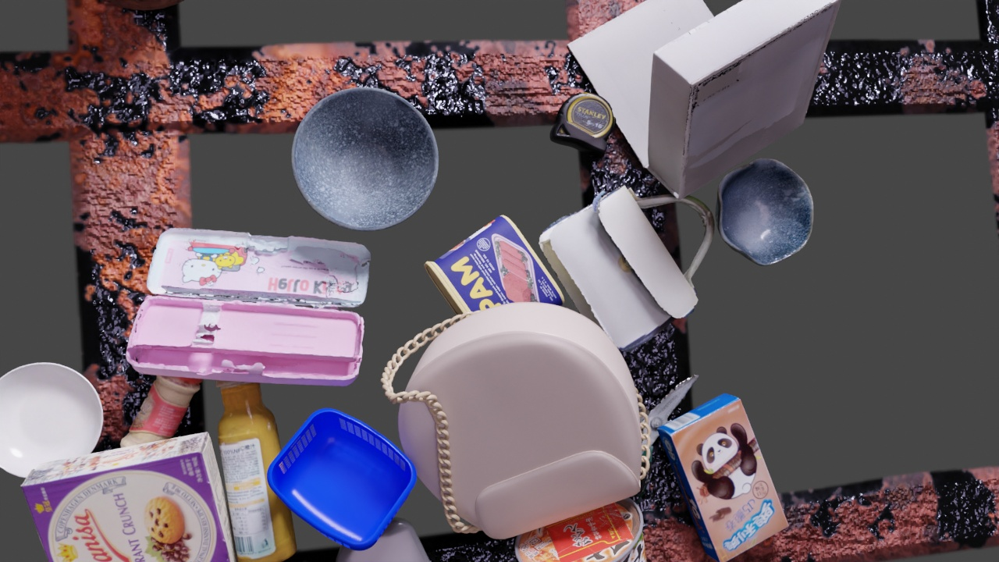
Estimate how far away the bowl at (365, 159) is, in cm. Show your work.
Opposite edges: (290, 158), (439, 158)
True size ≈ 14.5 cm
Size in the image = 439 - 290 = 149 px
Focal length ≈ 720 px
Distance from the camera = focal length · true size / size in the image = 720 · 14.5 / 149 = 70.1 cm
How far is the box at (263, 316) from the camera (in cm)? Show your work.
Opposite edges: (137, 311), (364, 331)
True size ≈ 21.3 cm
Size in the image = √((364 - 137)² + (331 - 311)²) = 228 px
Distance from the camera = focal length · true size / size in the image = 720 · 21.3 / 228 = 67.3 cm
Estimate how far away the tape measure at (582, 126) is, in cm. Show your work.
Opposite edges: (597, 95), (574, 148)
True size ≈ 6.1 cm
Size in the image = √((597 - 574)² + (148 - 95)²) = 58 px
Distance from the camera = focal length · true size / size in the image = 720 · 6.1 / 58 = 75.7 cm
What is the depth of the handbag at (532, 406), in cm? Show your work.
Opposite edges: (405, 452), (632, 379)
True size ≈ 21.6 cm
Size in the image = √((632 - 405)² + (452 - 379)²) = 238 px
Distance from the camera = focal length · true size / size in the image = 720 · 21.6 / 238 = 65.3 cm
